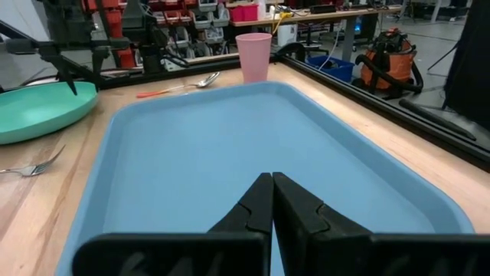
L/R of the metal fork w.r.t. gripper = left
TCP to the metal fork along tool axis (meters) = 0.220
